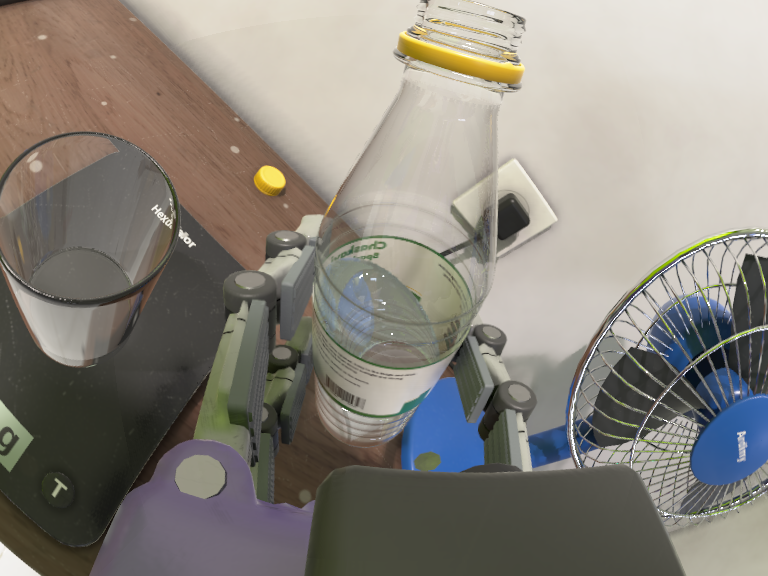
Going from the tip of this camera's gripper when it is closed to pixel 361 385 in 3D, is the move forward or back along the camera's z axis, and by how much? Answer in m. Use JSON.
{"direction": "back", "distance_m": 0.028}

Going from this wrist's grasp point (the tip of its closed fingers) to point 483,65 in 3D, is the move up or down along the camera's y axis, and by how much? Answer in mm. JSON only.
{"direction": "up", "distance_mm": 59}

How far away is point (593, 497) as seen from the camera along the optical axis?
22 mm

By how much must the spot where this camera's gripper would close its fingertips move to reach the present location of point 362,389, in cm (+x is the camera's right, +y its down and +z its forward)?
(-0.9, 2.3, -2.6)

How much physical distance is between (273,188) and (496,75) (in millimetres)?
295

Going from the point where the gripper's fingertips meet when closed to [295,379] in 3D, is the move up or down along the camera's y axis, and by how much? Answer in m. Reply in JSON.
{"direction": "down", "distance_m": 0.022}

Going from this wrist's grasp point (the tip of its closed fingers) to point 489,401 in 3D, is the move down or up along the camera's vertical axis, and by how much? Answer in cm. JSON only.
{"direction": "down", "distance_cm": 2.8}

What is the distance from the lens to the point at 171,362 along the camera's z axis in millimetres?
174

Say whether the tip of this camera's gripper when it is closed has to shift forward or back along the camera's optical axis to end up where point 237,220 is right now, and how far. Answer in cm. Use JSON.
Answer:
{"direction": "forward", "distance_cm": 12.9}

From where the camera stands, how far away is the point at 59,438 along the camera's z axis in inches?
4.18

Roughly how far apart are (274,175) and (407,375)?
0.279 metres

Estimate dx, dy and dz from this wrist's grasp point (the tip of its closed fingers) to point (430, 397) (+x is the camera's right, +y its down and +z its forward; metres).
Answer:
(0.045, 0.093, 0.178)

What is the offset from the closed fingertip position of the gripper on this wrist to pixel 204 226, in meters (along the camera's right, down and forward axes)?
(-0.146, -0.065, 0.100)

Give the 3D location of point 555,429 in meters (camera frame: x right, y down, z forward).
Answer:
(0.160, 0.132, 0.279)

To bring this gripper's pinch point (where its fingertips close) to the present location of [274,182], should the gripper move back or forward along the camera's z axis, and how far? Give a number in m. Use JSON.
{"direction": "forward", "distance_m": 0.167}

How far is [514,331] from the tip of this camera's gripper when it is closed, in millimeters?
344

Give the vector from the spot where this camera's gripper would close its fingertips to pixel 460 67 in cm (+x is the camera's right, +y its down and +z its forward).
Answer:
(1.4, -5.8, -9.6)

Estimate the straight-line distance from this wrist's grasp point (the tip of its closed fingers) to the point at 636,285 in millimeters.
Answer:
160

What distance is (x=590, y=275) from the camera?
0.368 metres
